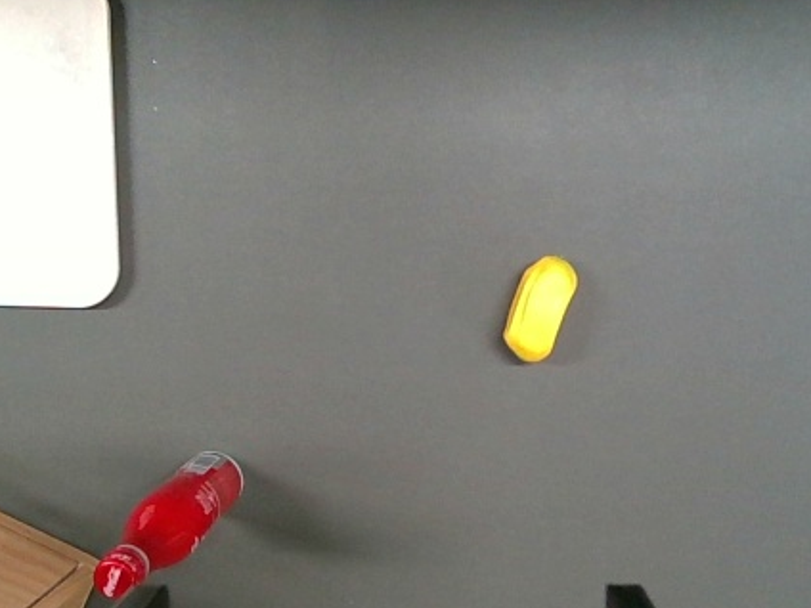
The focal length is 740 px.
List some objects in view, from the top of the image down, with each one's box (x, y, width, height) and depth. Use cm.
1. yellow object: [503, 256, 75, 105], 54.7 cm
2. red bottle: [94, 451, 149, 147], 50.7 cm

